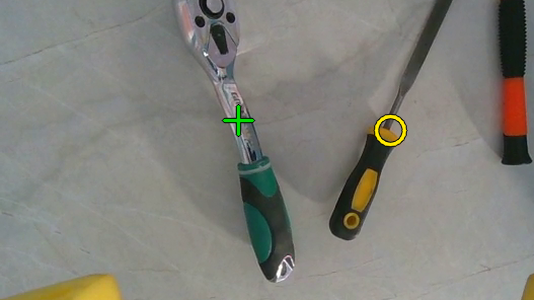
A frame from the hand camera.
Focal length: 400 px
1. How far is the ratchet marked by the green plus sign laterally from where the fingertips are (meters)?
0.04 metres to the left.
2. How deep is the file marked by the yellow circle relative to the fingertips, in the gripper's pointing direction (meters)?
0.13 metres.
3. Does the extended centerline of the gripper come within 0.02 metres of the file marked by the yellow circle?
No.
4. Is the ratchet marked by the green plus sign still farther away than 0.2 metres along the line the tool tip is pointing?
No.
